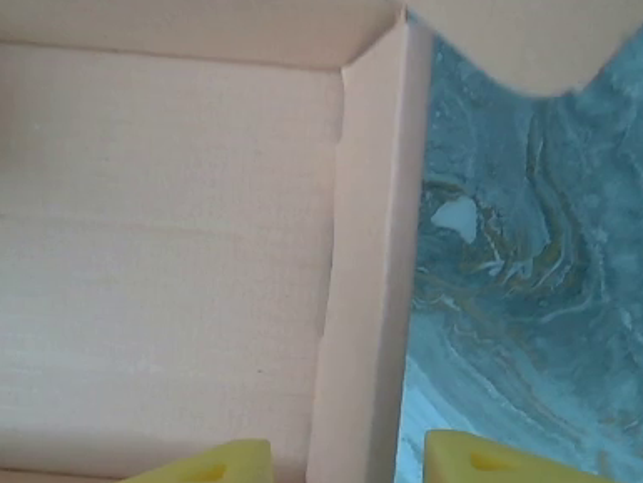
Is the point at (445, 107) less than 0.17 metres out from the lens?
(A) No
(B) Yes
(A)

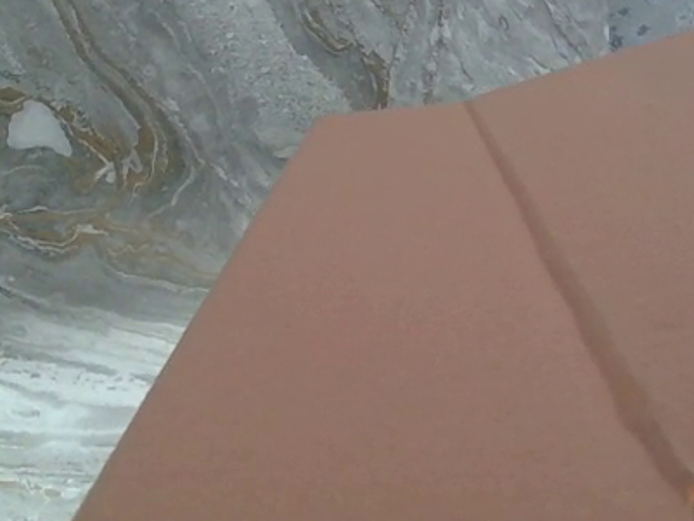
Is the point at (497, 347) less than 0.16 metres out from the lens?
(A) Yes
(B) No
(A)

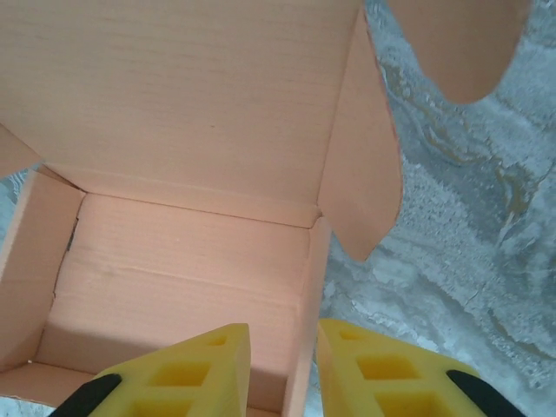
Is the point at (163, 208) less than 0.092 metres out from the lens?
(A) No
(B) Yes
(A)

